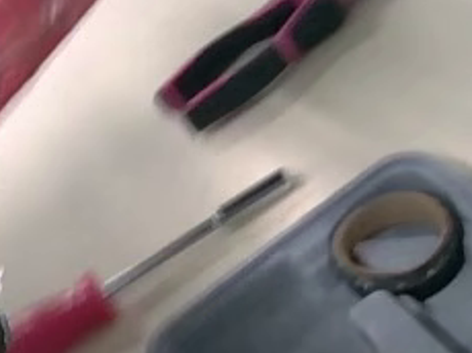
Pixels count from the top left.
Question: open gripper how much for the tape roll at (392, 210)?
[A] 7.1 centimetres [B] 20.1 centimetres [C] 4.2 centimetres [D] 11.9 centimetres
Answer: [C]

